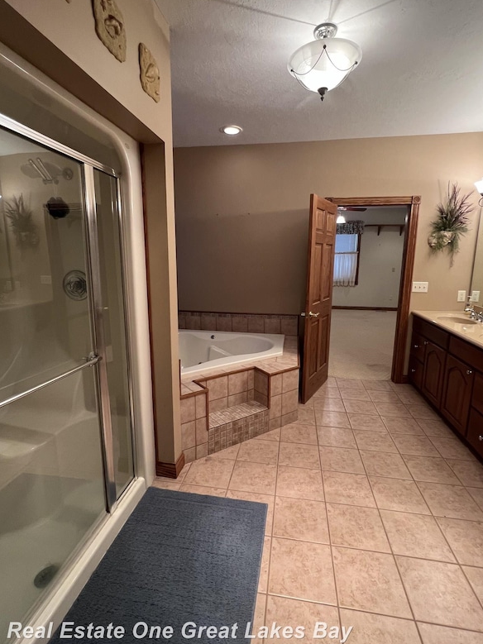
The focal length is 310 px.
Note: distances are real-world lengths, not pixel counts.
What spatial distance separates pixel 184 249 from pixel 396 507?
303 centimetres

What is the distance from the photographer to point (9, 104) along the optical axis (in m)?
1.18

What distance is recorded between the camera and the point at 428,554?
4.86 ft

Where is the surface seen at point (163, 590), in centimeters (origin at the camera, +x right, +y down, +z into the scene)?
(-33, 113, 132)

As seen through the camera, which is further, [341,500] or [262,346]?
[262,346]

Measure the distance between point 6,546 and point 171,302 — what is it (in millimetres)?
1324

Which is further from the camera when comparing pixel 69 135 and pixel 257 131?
pixel 257 131

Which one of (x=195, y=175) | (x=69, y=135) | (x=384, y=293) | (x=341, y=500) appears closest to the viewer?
(x=69, y=135)

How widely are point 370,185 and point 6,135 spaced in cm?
303

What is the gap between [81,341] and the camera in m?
1.60

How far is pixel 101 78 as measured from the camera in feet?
3.54

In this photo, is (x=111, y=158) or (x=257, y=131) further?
(x=257, y=131)

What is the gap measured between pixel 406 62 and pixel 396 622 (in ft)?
9.40

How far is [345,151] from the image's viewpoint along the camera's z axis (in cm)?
308

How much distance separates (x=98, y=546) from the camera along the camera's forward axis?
1.43 metres

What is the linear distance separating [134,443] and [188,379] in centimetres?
61

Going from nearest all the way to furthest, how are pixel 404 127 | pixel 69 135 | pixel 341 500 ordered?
pixel 69 135, pixel 341 500, pixel 404 127

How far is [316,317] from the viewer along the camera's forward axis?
293 centimetres

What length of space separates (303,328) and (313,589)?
238 centimetres

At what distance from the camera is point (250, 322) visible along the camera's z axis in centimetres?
354

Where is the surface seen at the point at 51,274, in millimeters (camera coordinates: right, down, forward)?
(-1003, -252, 1625)

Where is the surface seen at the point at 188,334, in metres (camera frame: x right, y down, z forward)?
(-0.59, 0.13, 3.46)

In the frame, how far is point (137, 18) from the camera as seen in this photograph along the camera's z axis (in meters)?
1.29
